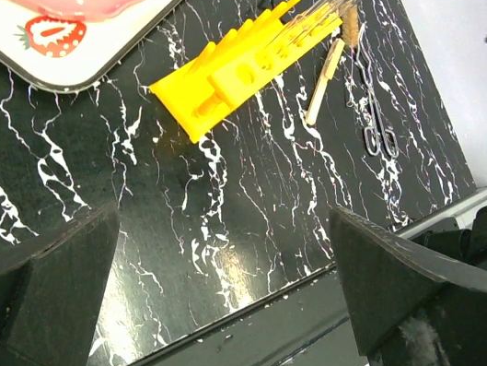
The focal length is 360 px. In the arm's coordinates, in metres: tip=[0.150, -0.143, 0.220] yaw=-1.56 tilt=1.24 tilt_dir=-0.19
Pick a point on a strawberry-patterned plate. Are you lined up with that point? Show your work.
Strawberry-patterned plate: at (58, 10)
Spot straight below the gripper: (109, 252)
Offset right in the picture: about -0.079 m
Offset up in the picture: about 0.225 m
Picture right, in the arm's axes = (cos(yaw), sin(yaw)) = (cos(-1.56), sin(-1.56)) = (0.011, -1.000)
Picture up, in the arm's axes = (-sin(yaw), cos(yaw)) = (1.000, 0.011)
Move = offset right * picture right + offset up * picture up = -0.079 * (0.011, -1.000) + 0.225 * (1.000, 0.011) = (0.224, 0.081) m
Goal = tip + move = (0.150, -0.143) + (0.224, 0.081) = (0.374, -0.062) m
Length of the move = sqrt(0.224^2 + 0.081^2) = 0.238 m
Lined up (within 0.02 m)? 0.238 >= 0.02, so no
